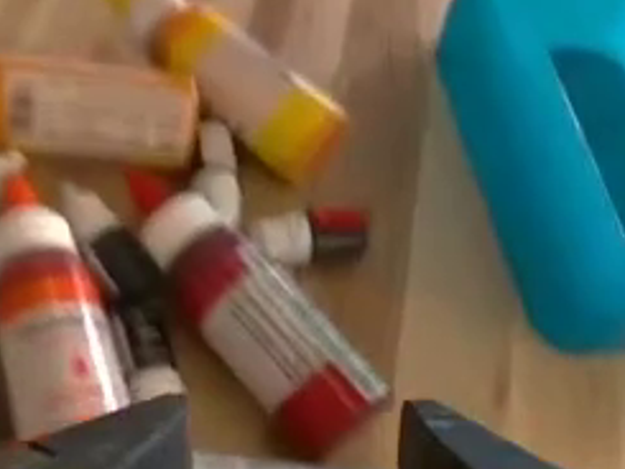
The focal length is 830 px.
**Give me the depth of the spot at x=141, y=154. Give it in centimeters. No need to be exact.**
It's roughly 30 centimeters from the lens.

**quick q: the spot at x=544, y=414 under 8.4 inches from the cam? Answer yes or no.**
no

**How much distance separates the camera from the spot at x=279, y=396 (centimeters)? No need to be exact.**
Around 25 centimeters.

